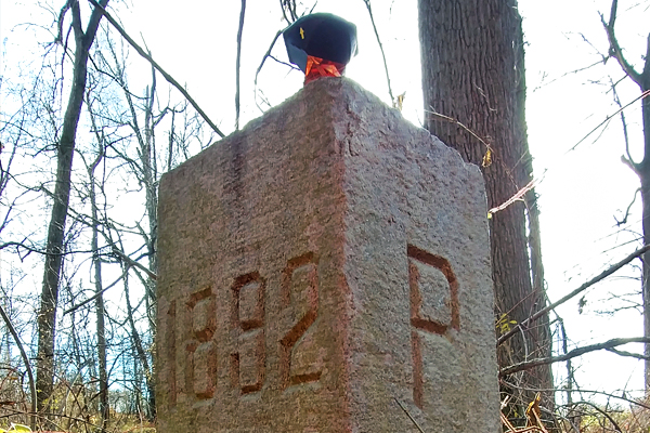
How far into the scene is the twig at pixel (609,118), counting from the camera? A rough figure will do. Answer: about 1.4 m
